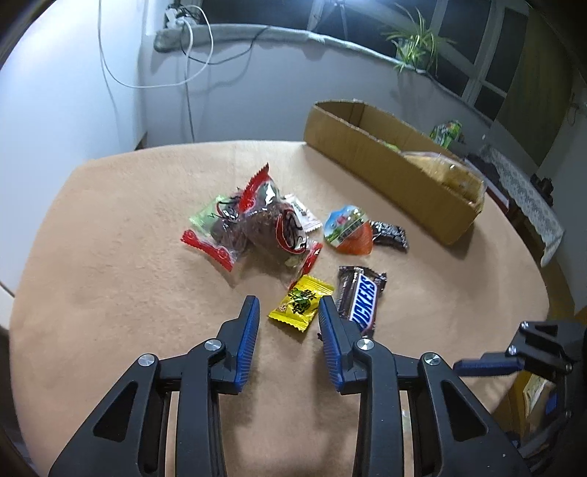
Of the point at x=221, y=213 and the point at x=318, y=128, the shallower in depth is the point at x=221, y=213.
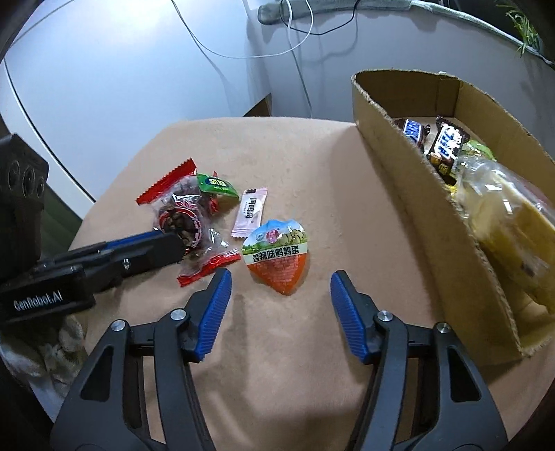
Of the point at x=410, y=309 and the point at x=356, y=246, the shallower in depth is the point at x=410, y=309.
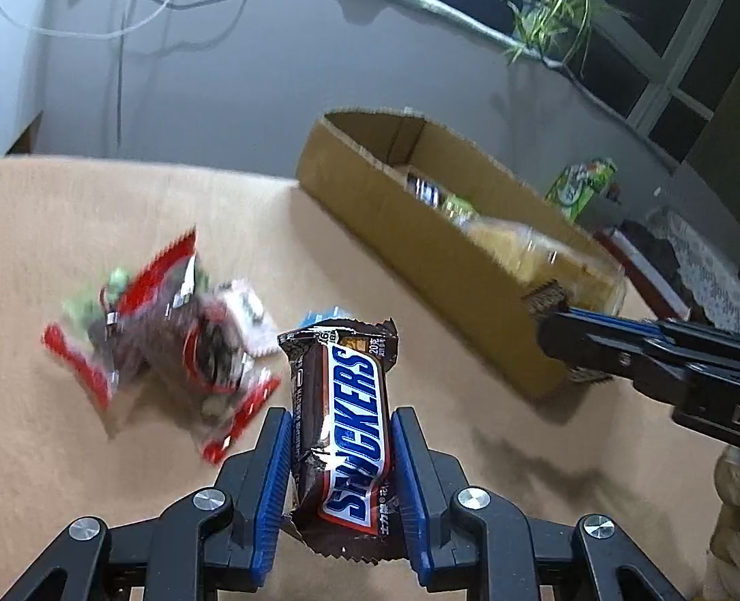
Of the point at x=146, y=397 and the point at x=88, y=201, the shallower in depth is the point at x=146, y=397.
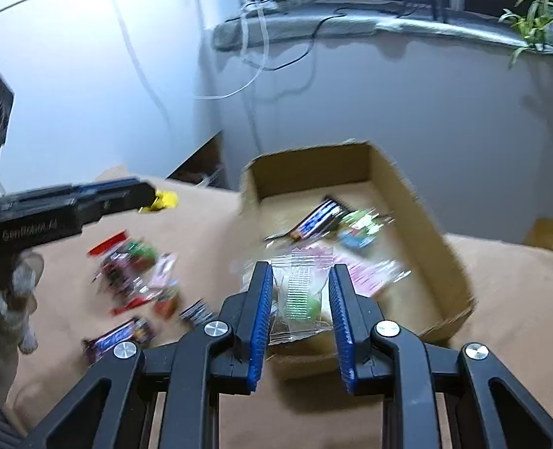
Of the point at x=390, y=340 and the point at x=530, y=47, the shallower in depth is the point at x=390, y=340.
